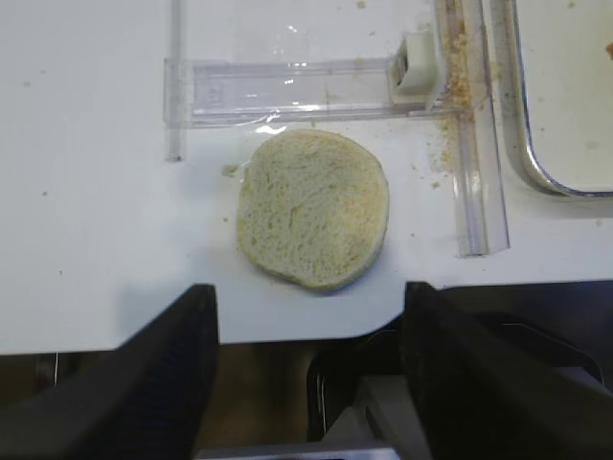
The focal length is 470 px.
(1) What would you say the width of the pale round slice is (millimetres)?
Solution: 81 millimeters.
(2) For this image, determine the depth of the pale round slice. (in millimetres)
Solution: 254 millimeters.
